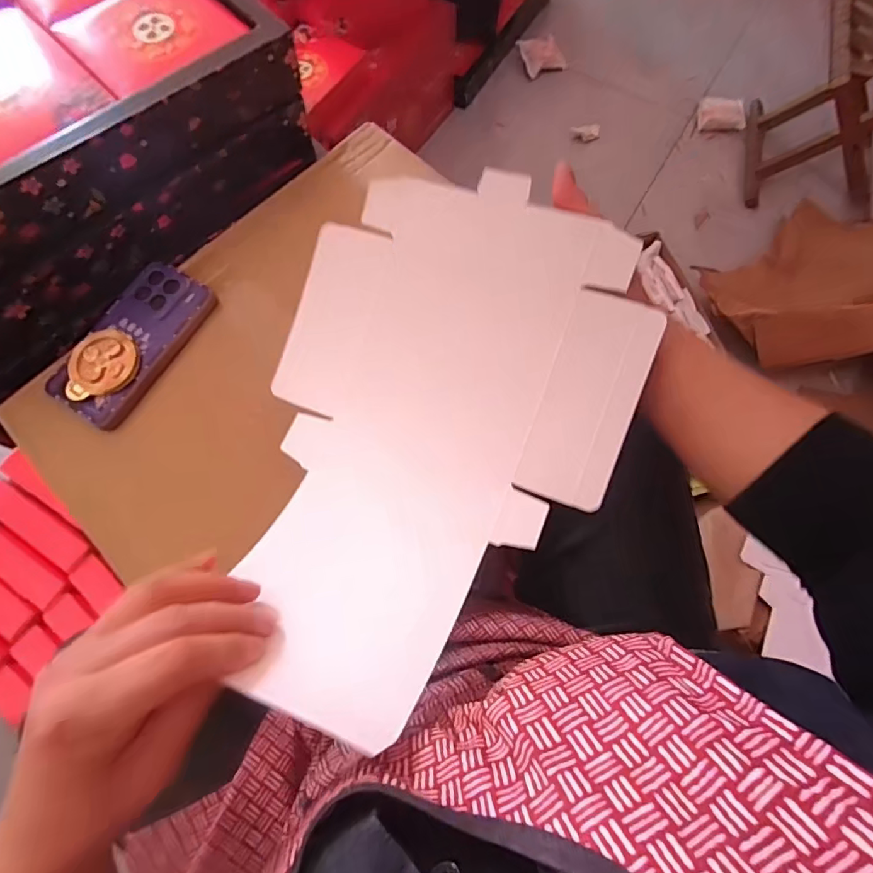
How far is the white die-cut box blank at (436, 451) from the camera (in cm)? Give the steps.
Edge pixels: (530, 177), (327, 733)
Actual size across the view ≈ 35.3 cm
Apparent size = √((530 - 327)² + (733 - 177)²) = 592 px
Focal length ≈ 500 px
Distance = focal length × actual size / apparent size = 500 × 35.3 / 592 = 29.8 cm
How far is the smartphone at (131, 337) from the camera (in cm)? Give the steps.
Edge pixels: (187, 275), (76, 413)
Actual size across the view ≈ 15.5 cm
Apparent size = √((187 - 76)² + (413 - 275)²) = 177 px
Distance = focal length × actual size / apparent size = 500 × 15.5 / 177 = 43.8 cm
